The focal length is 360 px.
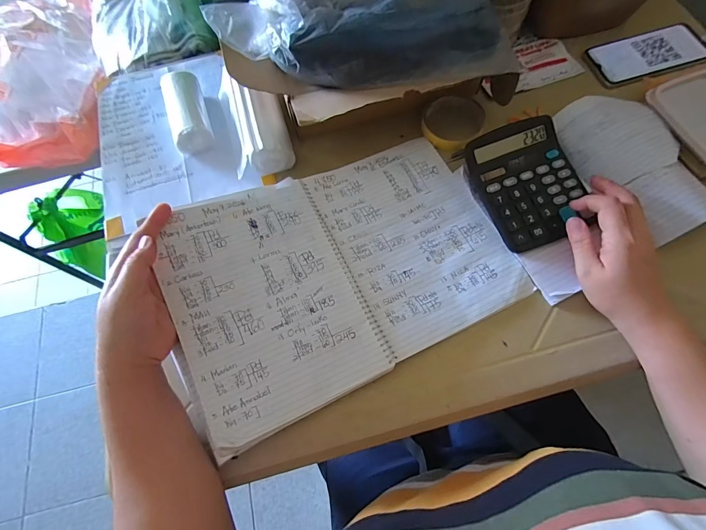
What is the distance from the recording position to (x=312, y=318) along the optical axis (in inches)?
14.87

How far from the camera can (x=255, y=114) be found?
447mm

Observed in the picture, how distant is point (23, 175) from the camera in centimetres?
87.1

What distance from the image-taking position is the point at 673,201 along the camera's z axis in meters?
0.388

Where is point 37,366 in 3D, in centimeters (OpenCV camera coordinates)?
(-95.8, 30.9, 108.6)

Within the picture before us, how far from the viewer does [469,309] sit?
393 millimetres

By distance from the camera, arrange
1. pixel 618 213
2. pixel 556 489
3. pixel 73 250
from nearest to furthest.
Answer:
1. pixel 556 489
2. pixel 618 213
3. pixel 73 250

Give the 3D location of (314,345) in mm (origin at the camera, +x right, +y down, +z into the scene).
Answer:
(-40, 83, 368)

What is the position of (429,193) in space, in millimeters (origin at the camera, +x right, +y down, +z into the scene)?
(97, -90, 452)

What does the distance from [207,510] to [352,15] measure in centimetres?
49.1

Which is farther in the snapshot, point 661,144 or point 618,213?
point 661,144

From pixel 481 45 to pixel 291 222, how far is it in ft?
0.971

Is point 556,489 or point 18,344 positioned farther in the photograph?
point 18,344

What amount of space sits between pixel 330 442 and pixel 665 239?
42.5cm

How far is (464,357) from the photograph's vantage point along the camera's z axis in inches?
14.74

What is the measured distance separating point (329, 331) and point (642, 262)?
313mm

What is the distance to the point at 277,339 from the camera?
368mm

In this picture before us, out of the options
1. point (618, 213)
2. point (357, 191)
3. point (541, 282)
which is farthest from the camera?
point (357, 191)

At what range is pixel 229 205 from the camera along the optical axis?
0.403 meters

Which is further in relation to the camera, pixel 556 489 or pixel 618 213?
pixel 618 213

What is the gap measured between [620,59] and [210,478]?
2.378ft

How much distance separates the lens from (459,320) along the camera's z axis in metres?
0.388

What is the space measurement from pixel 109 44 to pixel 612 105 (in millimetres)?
767
